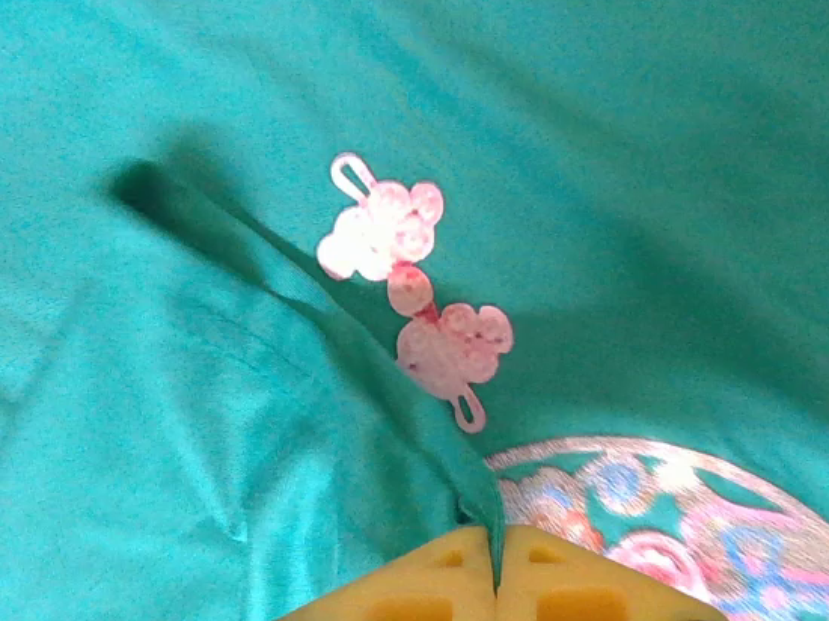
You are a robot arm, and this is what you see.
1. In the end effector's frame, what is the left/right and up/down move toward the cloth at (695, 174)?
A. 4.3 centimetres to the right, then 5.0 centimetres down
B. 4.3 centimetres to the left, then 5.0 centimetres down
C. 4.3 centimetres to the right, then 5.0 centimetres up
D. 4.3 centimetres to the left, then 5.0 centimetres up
C
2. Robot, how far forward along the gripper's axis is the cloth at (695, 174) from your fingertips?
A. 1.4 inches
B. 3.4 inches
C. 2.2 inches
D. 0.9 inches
C
